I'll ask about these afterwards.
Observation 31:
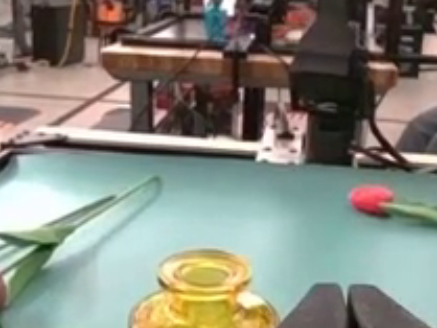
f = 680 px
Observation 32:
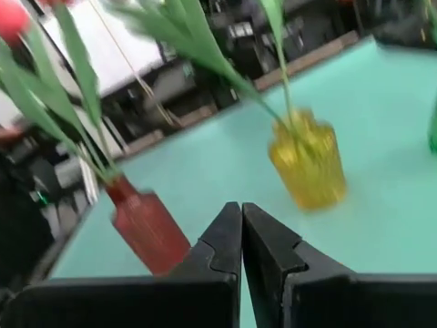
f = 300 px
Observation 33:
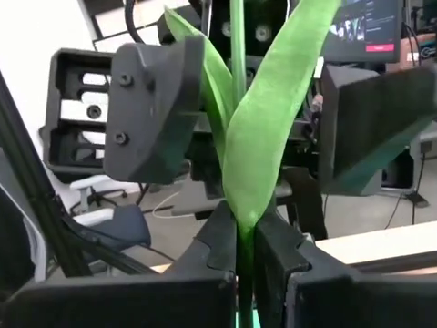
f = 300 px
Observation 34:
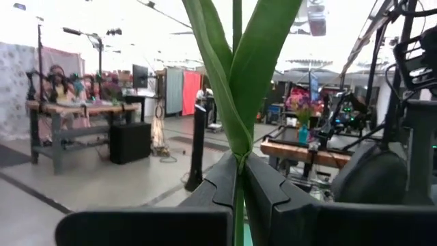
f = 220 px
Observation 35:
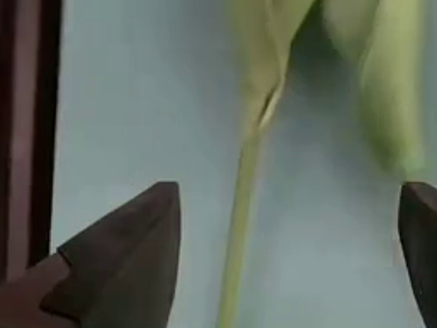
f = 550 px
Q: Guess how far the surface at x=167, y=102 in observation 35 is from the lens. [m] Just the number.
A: 0.150
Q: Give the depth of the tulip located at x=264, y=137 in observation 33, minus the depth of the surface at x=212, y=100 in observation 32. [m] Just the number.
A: -0.643
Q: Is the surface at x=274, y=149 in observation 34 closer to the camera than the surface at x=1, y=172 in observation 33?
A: No.
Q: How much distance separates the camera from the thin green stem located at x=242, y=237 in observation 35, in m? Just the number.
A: 0.156
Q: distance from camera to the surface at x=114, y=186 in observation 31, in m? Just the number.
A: 0.734
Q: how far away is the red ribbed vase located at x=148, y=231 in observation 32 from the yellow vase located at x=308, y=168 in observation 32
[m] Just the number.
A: 0.182
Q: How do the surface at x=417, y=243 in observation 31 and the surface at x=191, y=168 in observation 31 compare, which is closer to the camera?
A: surface at x=417, y=243 in observation 31
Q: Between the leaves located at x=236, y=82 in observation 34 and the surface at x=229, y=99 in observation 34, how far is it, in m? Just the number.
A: 0.008
